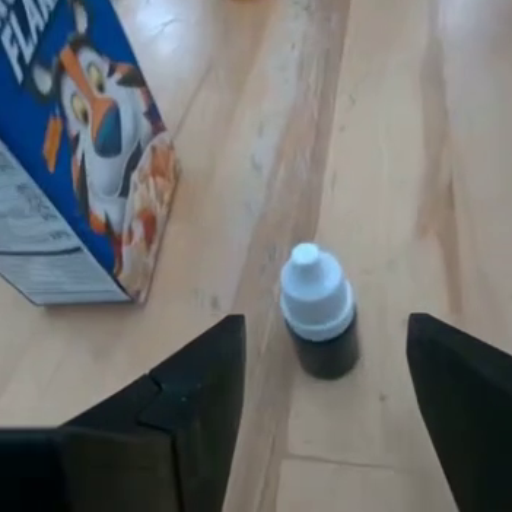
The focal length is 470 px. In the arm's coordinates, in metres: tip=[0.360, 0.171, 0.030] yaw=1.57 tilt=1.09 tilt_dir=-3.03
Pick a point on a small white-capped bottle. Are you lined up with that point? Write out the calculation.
Small white-capped bottle: at (318, 311)
Going straight down, the gripper lands at: (325, 333)
Offset right in the image ~ 0.000 m
Offset up in the image ~ 0.003 m
Image right, in the arm's axes = (cos(yaw), sin(yaw)) = (cos(1.57), sin(1.57)) = (0.001, 1.000)
Image up, in the arm's axes = (-sin(yaw), cos(yaw)) = (-1.000, 0.001)
Move = offset right * image right + offset up * image up = 0.000 * (0.001, 1.000) + 0.003 * (-1.000, 0.001) = (-0.003, 0.000) m
New position = tip + move = (0.360, 0.171) + (-0.003, 0.000) = (0.357, 0.171) m
Distance to move = sqrt((-0.003)**2 + 0.000**2) = 0.003 m
Lined up (within 0.02 m)? 0.003 < 0.02, so yes
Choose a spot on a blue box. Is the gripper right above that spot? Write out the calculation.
Blue box: at (15, 148)
Going straight down, the gripper lands at: (325, 333)
Offset right in the image ~ -0.061 m
Offset up in the image ~ 0.030 m
Image right, in the arm's axes = (cos(yaw), sin(yaw)) = (cos(1.57), sin(1.57)) = (0.001, 1.000)
Image up, in the arm's axes = (-sin(yaw), cos(yaw)) = (-1.000, 0.001)
Move = offset right * image right + offset up * image up = -0.061 * (0.001, 1.000) + 0.030 * (-1.000, 0.001) = (-0.030, -0.061) m
New position = tip + move = (0.360, 0.171) + (-0.030, -0.061) = (0.330, 0.110) m
Distance to move = sqrt((-0.030)**2 + (-0.061)**2) = 0.068 m
Lined up (within 0.02 m)? 0.068 >= 0.02, so no
